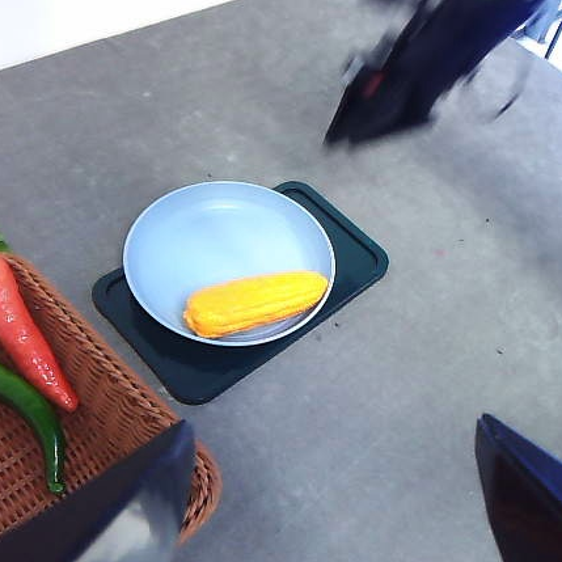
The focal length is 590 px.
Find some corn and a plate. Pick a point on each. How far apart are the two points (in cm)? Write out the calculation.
Corn: pixel (256, 303), depth ≈ 54.4 cm
Plate: pixel (211, 239), depth ≈ 62.9 cm
Offset in the image plane ≈ 8.8 cm
Depth offset = 62.9 - 54.4 = 8.5 cm
Distance = √(offset in the image plane² + depth offset²) = √(8.8² + 8.5²) = 12.2 cm
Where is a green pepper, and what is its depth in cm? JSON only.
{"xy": [0, 389], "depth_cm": 45.3}
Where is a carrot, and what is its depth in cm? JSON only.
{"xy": [15, 322], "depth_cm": 46.9}
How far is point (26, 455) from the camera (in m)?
0.453
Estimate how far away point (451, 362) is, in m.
0.587
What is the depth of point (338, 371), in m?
0.559
